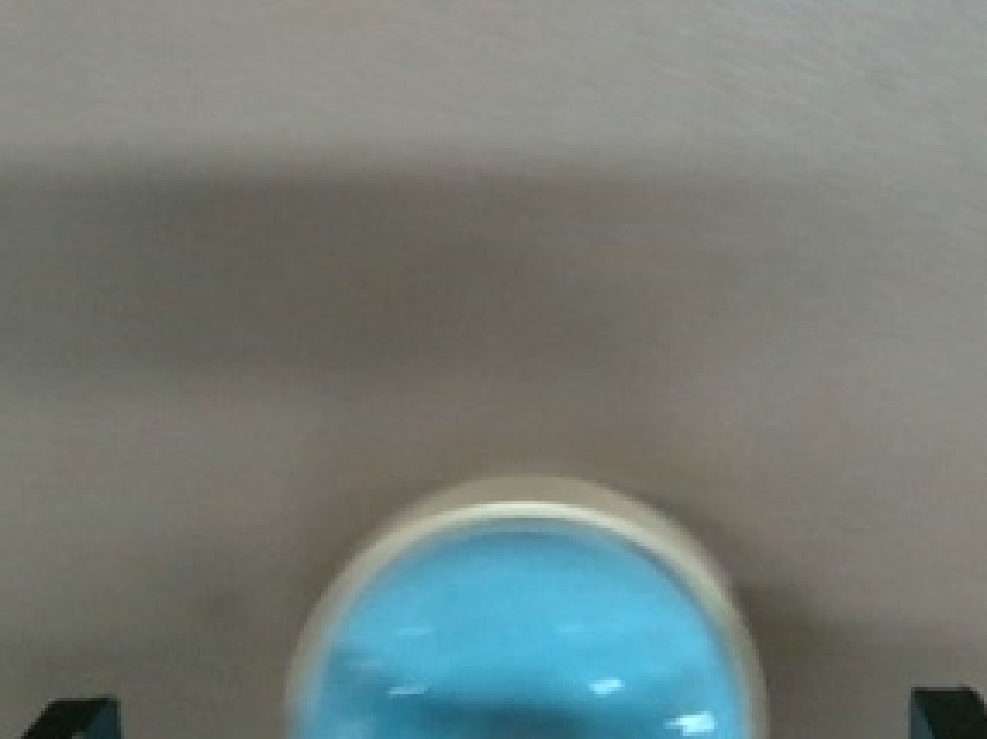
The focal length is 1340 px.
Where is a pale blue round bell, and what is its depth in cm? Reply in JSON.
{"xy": [522, 678], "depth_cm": 16.4}
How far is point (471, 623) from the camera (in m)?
0.169
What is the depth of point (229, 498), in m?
0.193
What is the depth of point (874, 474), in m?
0.191
